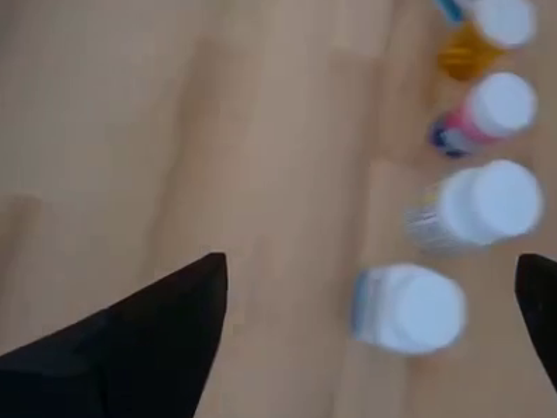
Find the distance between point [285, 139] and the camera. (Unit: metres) about 0.329 m
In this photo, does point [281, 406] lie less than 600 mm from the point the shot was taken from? yes
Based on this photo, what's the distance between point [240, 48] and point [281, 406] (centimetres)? about 25.0 cm
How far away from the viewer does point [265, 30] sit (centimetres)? about 34.1 cm
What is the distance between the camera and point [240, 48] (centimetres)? about 33.5 cm
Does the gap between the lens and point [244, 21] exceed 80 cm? no
